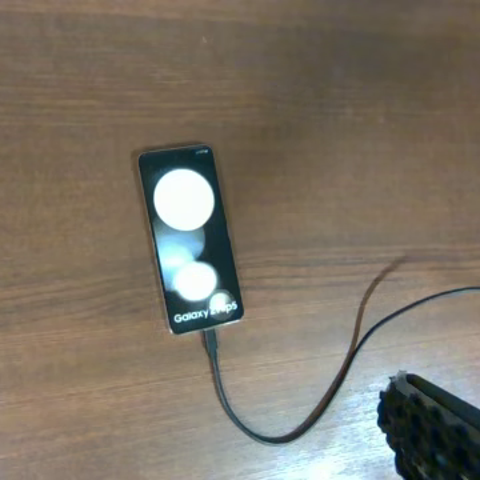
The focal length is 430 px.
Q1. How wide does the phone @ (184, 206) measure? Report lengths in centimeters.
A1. Something like 7.0 cm.

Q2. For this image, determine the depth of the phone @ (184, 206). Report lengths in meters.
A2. That's 0.396 m.

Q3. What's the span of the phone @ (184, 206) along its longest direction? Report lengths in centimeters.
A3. Probably 16.7 cm.

